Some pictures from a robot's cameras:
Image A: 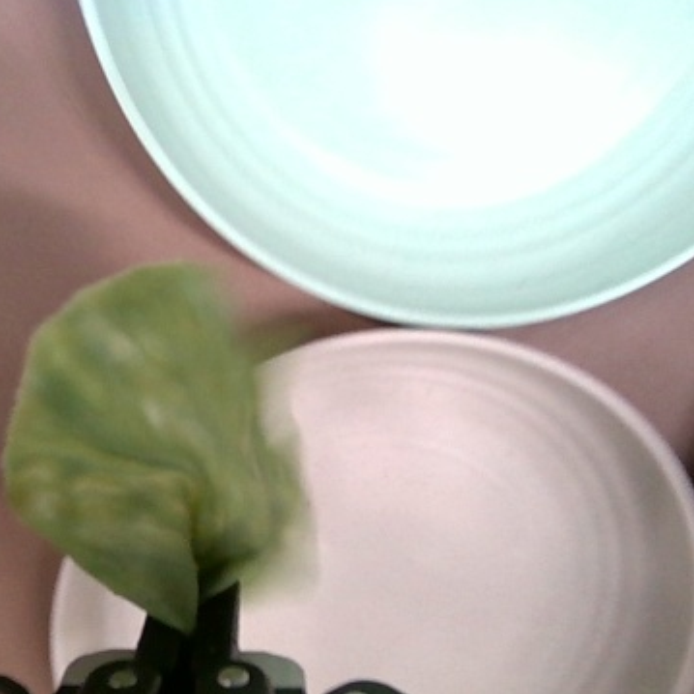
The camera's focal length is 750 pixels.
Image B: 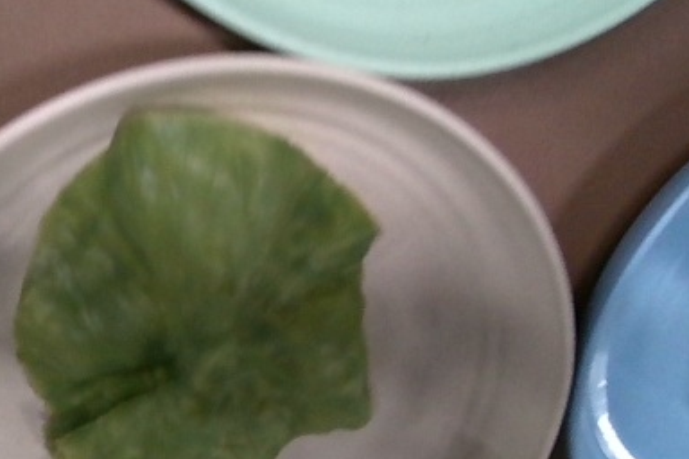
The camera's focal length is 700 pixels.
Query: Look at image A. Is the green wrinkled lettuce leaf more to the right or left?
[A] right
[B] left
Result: [B]
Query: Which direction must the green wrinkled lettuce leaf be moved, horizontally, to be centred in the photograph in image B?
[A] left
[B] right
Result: [B]
